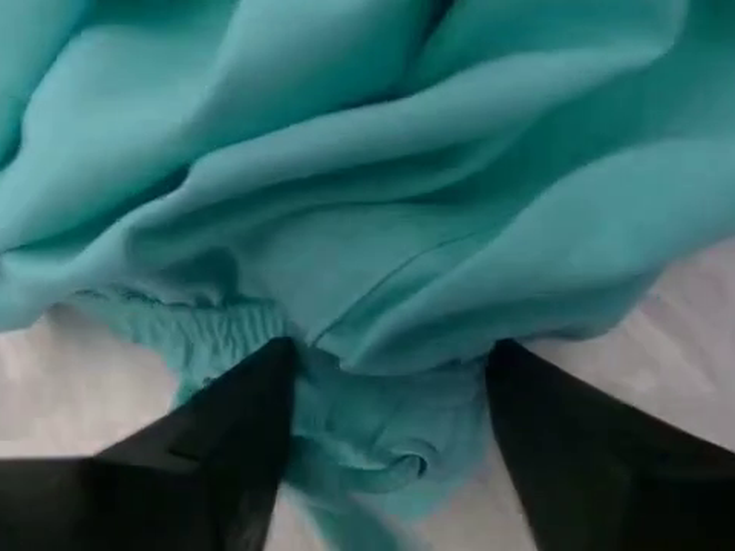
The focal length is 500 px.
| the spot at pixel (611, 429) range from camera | 2.7in. |
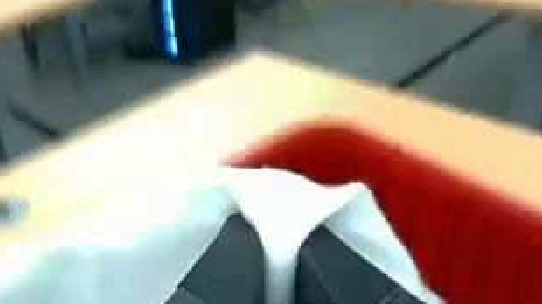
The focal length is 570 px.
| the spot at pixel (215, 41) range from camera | 121.5in. |
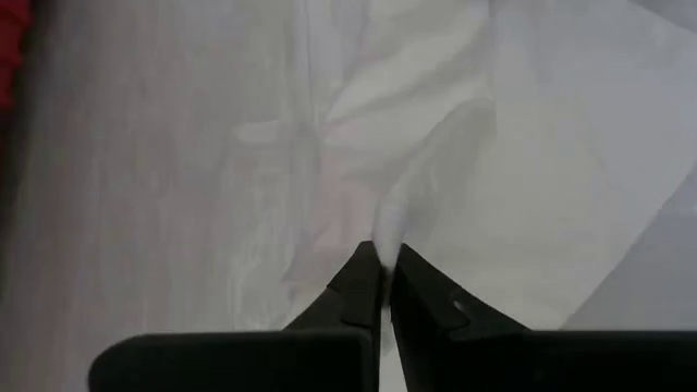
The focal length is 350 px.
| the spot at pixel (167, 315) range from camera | 8.7in. |
